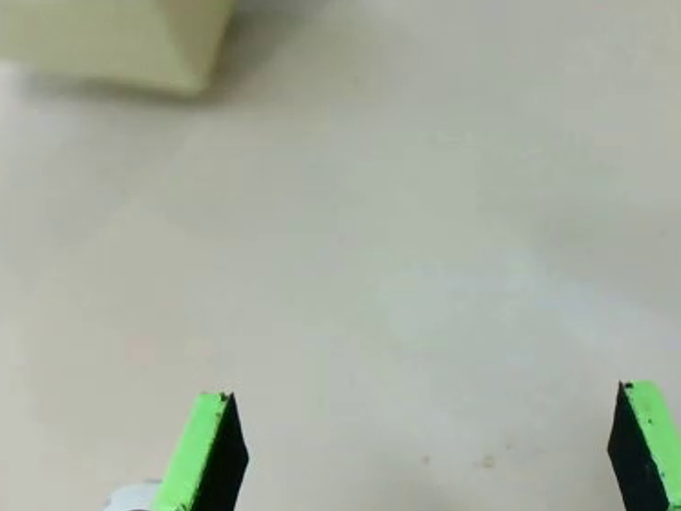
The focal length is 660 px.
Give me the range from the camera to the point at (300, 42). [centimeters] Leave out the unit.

35.1

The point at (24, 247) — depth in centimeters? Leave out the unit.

37.3

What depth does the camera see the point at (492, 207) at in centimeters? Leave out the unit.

29.5

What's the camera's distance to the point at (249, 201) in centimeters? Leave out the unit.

33.3

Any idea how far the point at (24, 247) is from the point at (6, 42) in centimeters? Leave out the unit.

12.2

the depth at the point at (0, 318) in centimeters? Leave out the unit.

36.6

